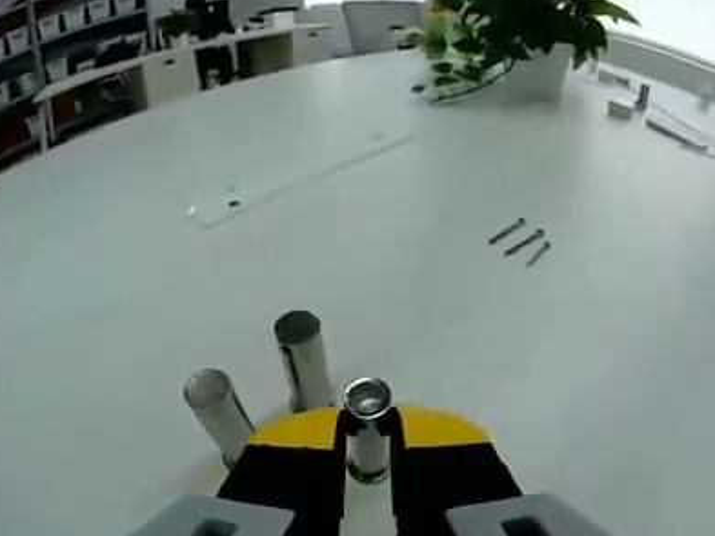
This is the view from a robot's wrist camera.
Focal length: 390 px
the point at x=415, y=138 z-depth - 0.489m
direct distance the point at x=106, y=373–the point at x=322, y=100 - 0.598m
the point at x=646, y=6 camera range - 1.344m
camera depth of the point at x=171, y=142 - 0.531m
